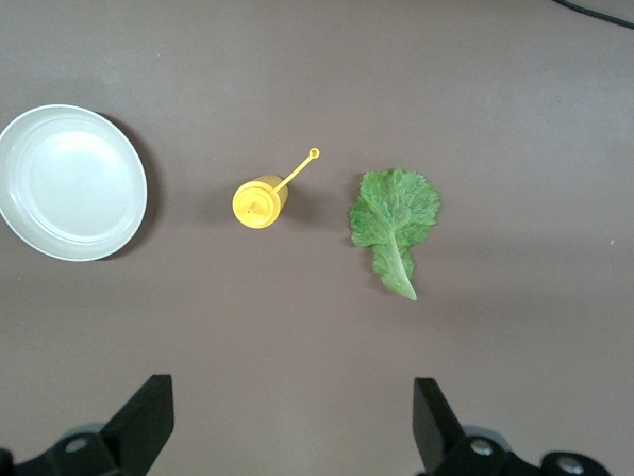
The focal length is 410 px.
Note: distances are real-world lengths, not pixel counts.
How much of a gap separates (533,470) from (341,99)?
48.3 cm

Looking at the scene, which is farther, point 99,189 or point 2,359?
point 2,359

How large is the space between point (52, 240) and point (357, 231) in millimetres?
408

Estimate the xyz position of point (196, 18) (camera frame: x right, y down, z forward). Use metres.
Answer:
(-0.149, -0.270, 0.505)

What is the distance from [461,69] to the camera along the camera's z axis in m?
0.51

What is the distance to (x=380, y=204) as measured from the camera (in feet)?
1.73

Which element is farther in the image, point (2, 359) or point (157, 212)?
point (2, 359)

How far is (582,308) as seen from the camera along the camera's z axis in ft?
1.90

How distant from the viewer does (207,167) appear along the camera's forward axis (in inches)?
21.37

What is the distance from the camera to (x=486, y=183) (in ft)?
1.78

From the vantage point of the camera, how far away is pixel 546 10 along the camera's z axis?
49.8 centimetres

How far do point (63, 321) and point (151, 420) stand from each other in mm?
556

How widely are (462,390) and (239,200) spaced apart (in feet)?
1.46

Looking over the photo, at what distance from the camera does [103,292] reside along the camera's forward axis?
1.905 ft

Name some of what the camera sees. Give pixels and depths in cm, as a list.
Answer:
- beige-white plate (69,182): 54.2 cm
- ruffled green lettuce leaf (394,216): 53.2 cm
- yellow squeeze bottle (260,202): 39.9 cm

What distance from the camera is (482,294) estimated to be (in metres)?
0.58

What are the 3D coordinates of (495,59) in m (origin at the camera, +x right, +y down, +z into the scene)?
(0.224, -0.225, 0.510)

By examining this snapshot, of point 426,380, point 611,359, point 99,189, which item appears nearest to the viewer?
point 426,380
